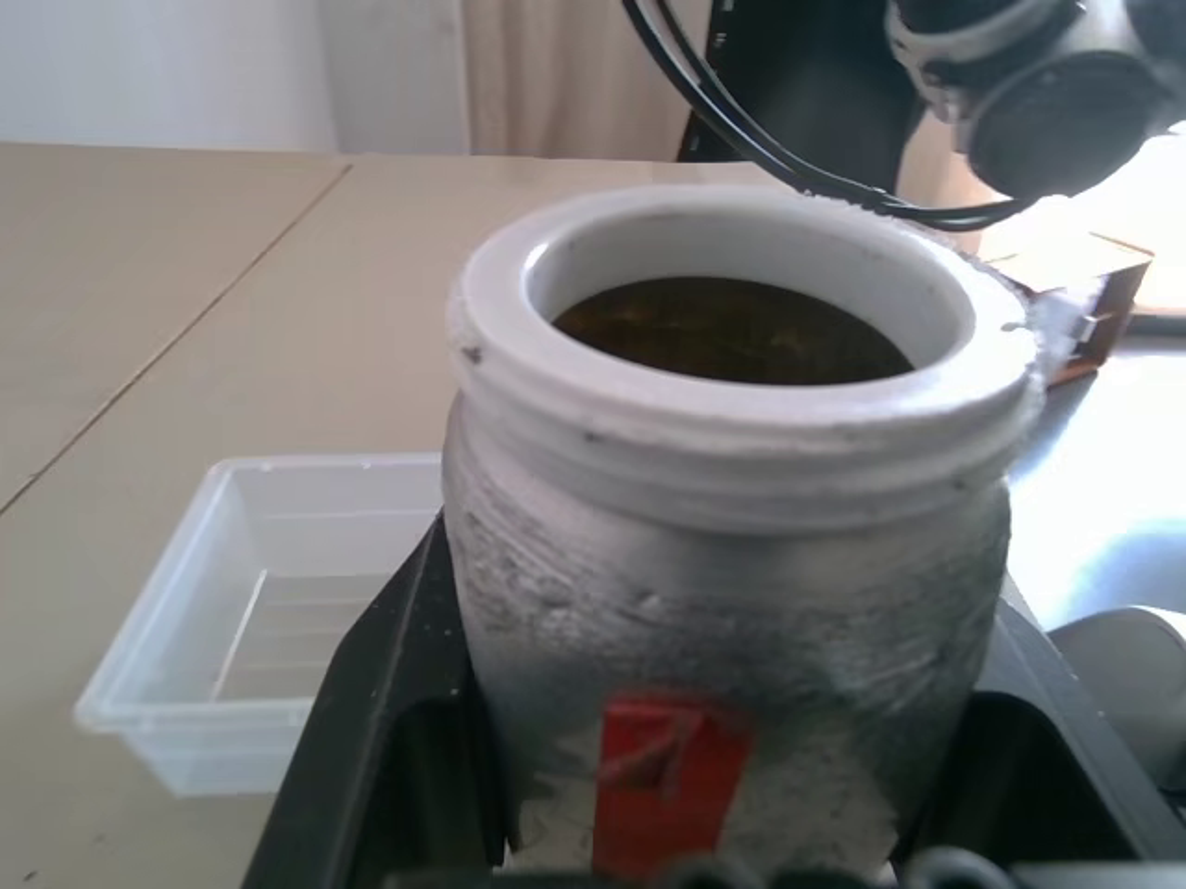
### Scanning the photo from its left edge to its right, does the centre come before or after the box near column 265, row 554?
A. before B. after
B.

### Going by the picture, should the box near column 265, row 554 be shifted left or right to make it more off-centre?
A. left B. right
A.

